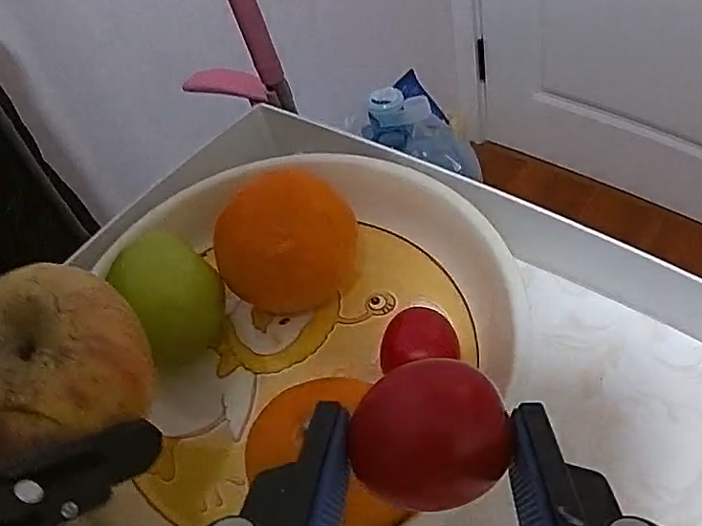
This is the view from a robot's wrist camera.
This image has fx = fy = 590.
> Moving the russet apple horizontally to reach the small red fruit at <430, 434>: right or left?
Right
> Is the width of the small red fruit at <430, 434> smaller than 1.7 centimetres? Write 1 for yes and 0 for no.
0
